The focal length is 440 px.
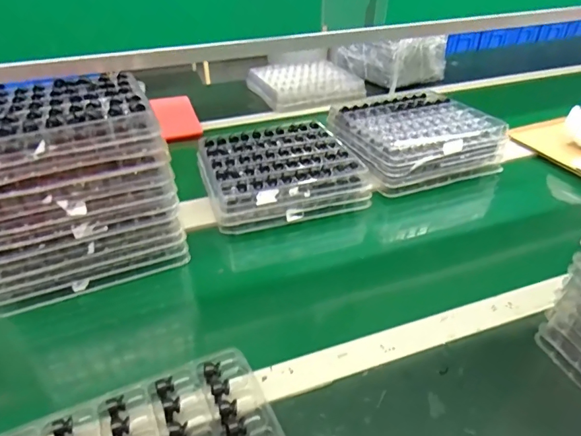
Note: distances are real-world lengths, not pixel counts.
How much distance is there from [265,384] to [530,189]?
2.514ft

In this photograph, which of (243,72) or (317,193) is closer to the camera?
(317,193)

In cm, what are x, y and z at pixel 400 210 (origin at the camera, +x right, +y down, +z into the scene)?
(20.0, -1.4, 80.8)

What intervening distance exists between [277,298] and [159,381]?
14.99 inches

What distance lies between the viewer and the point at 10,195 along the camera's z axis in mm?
510

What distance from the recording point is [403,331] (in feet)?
1.768

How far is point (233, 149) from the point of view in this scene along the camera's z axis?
2.726 feet

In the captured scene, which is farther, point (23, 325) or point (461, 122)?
point (461, 122)

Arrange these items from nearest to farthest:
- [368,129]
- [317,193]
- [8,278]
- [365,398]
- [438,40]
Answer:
[365,398] → [8,278] → [317,193] → [368,129] → [438,40]

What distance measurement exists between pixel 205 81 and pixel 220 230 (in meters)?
0.645

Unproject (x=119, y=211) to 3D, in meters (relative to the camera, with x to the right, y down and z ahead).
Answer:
(-0.223, -0.009, 0.580)

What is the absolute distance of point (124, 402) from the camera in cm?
43.7

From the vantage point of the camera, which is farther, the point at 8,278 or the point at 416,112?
the point at 416,112

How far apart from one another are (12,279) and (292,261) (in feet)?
1.382

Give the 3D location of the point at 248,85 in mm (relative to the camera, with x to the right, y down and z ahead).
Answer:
(-122, -384, 1286)

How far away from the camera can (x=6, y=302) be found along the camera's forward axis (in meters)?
0.578

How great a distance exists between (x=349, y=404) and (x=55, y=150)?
43.0 cm

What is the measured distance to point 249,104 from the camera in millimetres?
1292

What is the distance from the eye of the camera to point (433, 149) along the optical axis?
30.71 inches

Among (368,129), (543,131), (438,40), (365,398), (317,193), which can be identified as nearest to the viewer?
(365,398)

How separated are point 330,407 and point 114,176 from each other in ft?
1.226

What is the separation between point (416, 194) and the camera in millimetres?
812

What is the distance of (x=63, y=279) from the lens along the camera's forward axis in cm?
58.8
